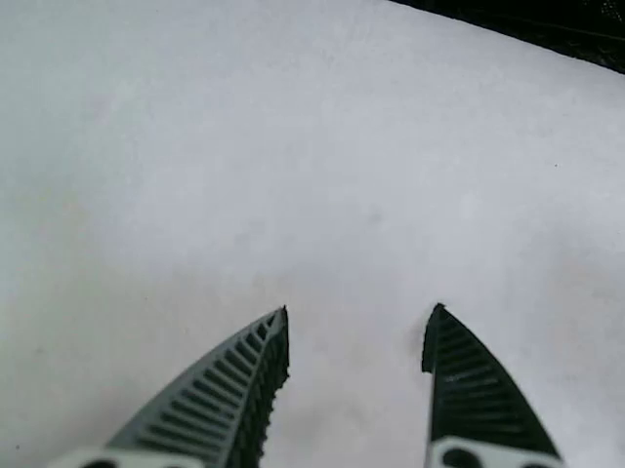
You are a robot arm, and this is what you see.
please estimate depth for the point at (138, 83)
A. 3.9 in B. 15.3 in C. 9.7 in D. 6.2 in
C.
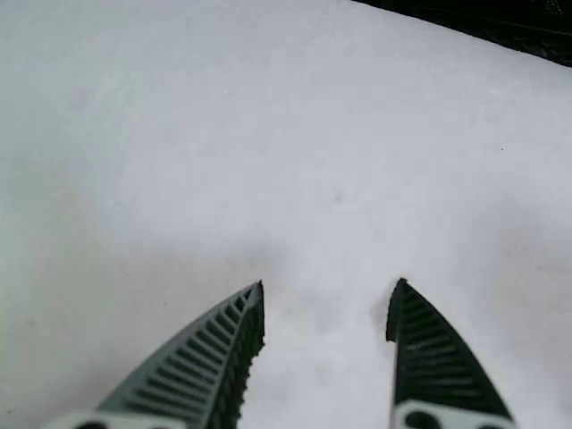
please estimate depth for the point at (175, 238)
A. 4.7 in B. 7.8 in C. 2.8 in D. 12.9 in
B.
